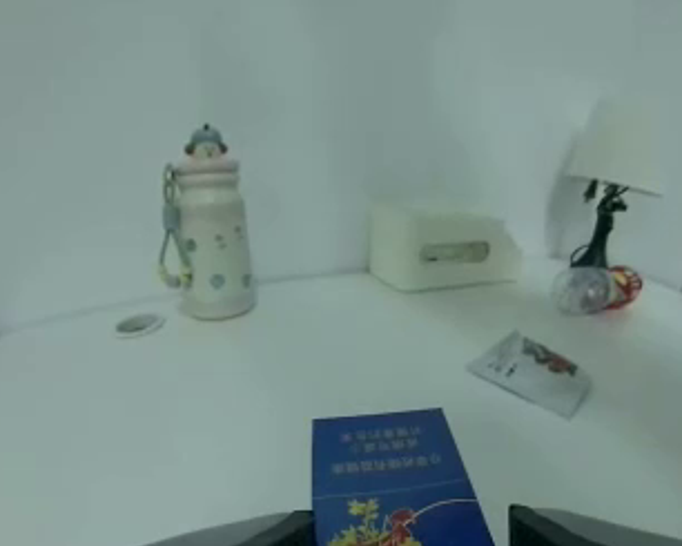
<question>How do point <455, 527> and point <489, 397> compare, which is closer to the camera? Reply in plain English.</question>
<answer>Pretty sure it's point <455, 527>.</answer>
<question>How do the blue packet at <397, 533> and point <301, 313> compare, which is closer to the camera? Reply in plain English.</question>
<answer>Pretty sure it's the blue packet at <397, 533>.</answer>
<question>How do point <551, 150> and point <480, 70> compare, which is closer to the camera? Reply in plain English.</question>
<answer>Pretty sure it's point <480, 70>.</answer>
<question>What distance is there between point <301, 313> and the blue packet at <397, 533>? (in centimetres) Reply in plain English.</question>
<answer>Looks like 34.0 cm.</answer>
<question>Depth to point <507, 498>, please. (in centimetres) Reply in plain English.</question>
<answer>Point <507, 498> sits about 15.6 cm away.</answer>
